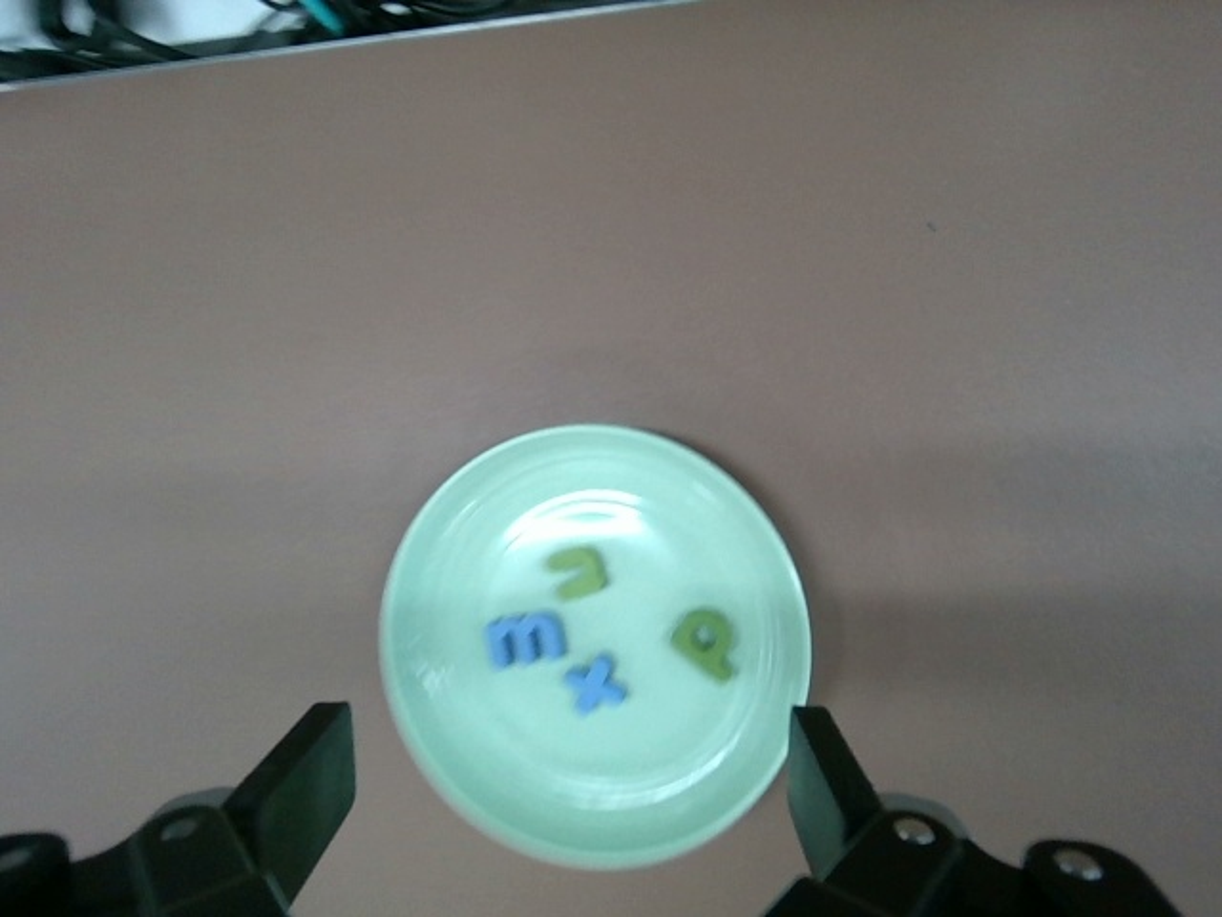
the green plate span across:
199 millimetres
